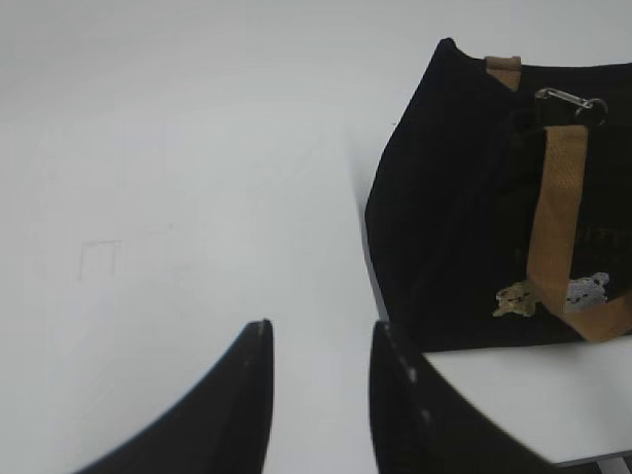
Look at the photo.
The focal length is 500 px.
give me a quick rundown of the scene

A black fabric item with a tan strap and a metal clip lies on the right side of a plain white surface. Two dark gripper fingers reach in from the bottom edge, and the left side of the surface is mostly empty.

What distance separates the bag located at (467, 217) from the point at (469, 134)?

1.3 inches or so.

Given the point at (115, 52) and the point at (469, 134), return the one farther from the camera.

I think the point at (115, 52).

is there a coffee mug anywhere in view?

No, there's no coffee mug in view.

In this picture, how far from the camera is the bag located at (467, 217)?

Looks like 7.4 inches.

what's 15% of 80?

12

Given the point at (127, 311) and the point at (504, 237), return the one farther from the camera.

The point at (127, 311) is the more distant one.

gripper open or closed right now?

Open

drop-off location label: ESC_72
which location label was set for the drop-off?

ESC_72

